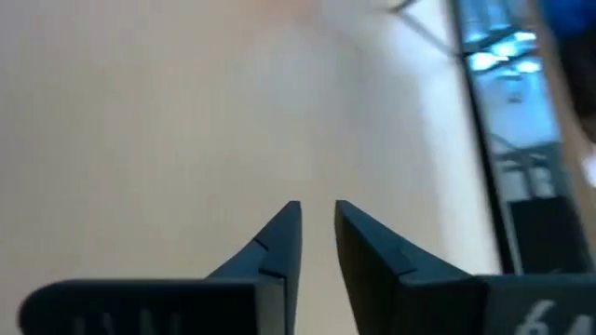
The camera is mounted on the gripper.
Prompt: What's the distance to the point at (x=383, y=130) from the camera position, in mm?
Response: approximately 339 millimetres

Prompt: What's the distance to the point at (x=222, y=174) from the camera position, in mm?
Response: approximately 206 millimetres

Prompt: What's the distance to the point at (x=448, y=80) from the camera position, in mm?
Response: approximately 487 millimetres

Prompt: What's the distance to the point at (x=264, y=149) from the camera position, in mm?
Response: approximately 233 millimetres

Prompt: What's the distance to the point at (x=137, y=252) from the camera position, in mm?
Response: approximately 165 millimetres

Prompt: What's the distance to the point at (x=427, y=114) from the camera position, in mm?
Response: approximately 415 millimetres

Prompt: Compute the depth of the point at (x=299, y=16) in camera coordinates. In mm, please.
Response: approximately 293 millimetres

Prompt: Between the point at (x=222, y=174) and the point at (x=383, y=130), what's the distance, in mm?
Response: approximately 204 millimetres

